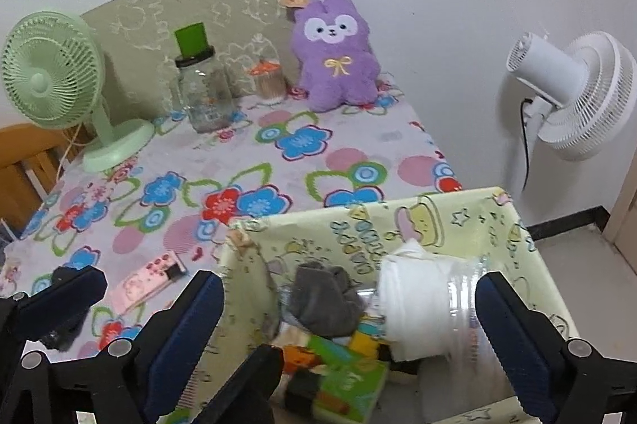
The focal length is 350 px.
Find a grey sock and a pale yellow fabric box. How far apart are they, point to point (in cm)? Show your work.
Grey sock: at (323, 297), depth ≈ 22.3 cm
Pale yellow fabric box: at (470, 224), depth ≈ 24.0 cm
Difference in the image plane ≈ 11.5 cm
Depth difference = 24.0 - 22.3 = 1.7 cm
Distance = sqrt(difference in the image plane^2 + depth difference^2) = sqrt(11.5^2 + 1.7^2) = 11.6 cm
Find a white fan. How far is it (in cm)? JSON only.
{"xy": [577, 94], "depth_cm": 55.1}
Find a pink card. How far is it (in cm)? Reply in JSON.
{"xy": [149, 280], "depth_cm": 30.7}
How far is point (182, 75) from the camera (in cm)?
50.7
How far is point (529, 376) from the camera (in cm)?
6.9
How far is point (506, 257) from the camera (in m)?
0.207
